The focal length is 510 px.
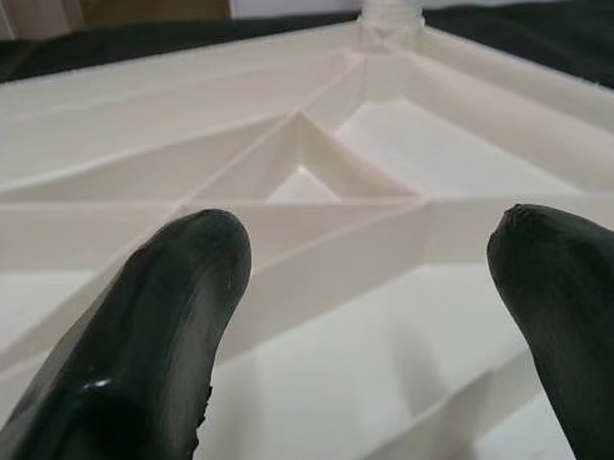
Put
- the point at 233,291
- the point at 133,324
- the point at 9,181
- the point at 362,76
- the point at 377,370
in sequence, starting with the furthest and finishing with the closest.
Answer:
the point at 362,76, the point at 9,181, the point at 377,370, the point at 233,291, the point at 133,324

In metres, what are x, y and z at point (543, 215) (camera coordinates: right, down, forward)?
(0.042, -0.002, 0.087)

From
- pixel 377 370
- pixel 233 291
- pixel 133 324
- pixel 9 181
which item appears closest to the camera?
pixel 133 324

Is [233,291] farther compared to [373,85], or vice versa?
[373,85]

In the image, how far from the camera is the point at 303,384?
0.523 ft

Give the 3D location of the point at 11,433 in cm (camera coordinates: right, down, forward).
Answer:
(-3.4, 2.3, 6.0)

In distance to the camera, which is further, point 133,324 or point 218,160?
point 218,160

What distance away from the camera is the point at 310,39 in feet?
1.102

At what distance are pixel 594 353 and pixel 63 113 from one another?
0.271m

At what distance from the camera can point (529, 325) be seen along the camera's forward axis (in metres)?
0.085

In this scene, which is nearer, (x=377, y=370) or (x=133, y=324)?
(x=133, y=324)

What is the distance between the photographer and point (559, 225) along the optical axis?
0.082 meters

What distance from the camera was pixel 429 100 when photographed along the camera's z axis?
333 mm

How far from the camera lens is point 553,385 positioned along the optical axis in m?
0.076

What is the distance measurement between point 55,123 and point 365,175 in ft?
0.533

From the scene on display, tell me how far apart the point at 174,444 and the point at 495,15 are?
1.710 ft

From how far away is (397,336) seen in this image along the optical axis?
0.571 ft

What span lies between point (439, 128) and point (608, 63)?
17.6 cm

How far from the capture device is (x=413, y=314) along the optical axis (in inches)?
7.13

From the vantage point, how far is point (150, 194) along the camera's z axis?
238 mm

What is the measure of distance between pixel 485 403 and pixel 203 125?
217mm

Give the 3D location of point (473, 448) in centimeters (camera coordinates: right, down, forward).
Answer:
(4.5, 5.9, 13.6)

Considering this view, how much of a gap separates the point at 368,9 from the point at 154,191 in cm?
25.8
